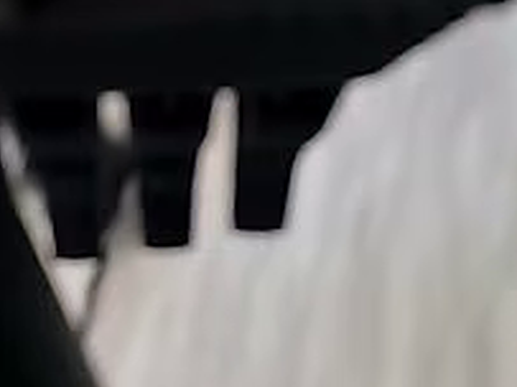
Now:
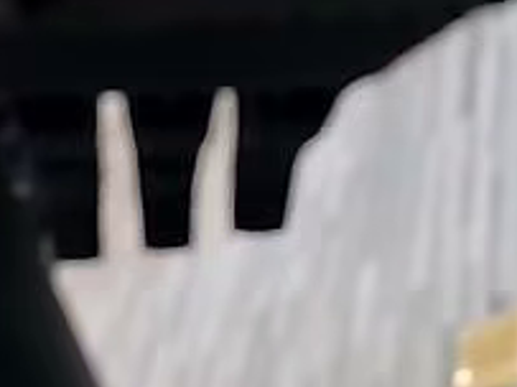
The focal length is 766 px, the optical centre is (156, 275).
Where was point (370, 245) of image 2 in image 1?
[465, 116]
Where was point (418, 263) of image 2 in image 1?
out of view
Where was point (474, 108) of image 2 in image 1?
out of view
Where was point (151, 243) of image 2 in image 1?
on the gripper
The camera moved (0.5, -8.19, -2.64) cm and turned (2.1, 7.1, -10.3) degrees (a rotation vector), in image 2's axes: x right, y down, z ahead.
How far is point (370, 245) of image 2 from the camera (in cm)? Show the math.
In image 1: (465, 116)
Lens distortion: small
With the camera's turn undone = (465, 116) rotated by (-2.1, -7.1, 10.3) degrees = (378, 198)
Disparity in y = 198 - 245 = -47 px
Pixels from centre = 198 - 275 = -77 px
Depth = (focal length * move down - pixels from centre * move ahead) / disparity = (766 * (-8.19) - (-77) * (-2.64)) / (-47) = (-6273.54 - 203.28) / (-47) = -6476.82 / (-47) = 137.8 cm
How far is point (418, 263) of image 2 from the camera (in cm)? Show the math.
In image 1: out of view, so can't triangulate
Estimated depth ~ 122.7 cm
